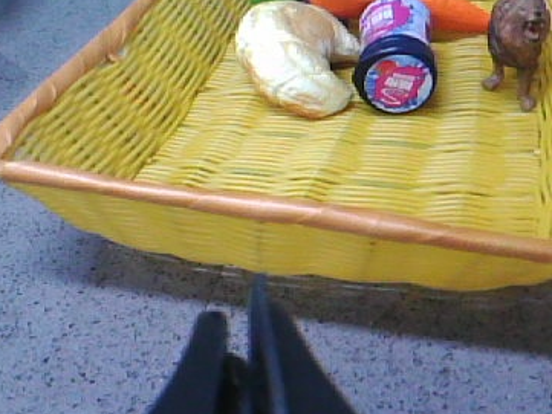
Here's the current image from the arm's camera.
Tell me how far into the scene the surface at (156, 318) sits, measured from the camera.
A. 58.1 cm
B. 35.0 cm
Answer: B.
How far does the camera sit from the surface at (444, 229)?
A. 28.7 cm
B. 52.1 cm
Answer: A.
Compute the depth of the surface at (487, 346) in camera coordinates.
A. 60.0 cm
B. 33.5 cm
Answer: B.
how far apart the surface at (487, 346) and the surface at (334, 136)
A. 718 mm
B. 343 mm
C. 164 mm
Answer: C.
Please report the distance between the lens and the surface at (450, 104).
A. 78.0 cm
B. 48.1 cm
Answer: B.
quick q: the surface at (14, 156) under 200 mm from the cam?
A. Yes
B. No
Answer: B.
